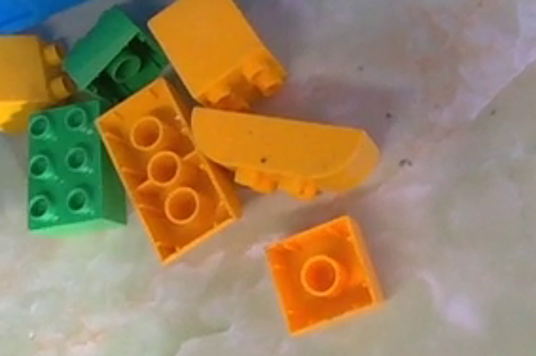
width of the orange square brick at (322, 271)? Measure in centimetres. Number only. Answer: 3.3
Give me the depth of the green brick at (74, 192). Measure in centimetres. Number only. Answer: 27.5
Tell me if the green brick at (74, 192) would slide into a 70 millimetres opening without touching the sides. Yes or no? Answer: yes
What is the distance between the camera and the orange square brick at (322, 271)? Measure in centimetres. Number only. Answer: 25.2
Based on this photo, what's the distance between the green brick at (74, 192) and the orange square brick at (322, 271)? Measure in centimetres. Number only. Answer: 9.9
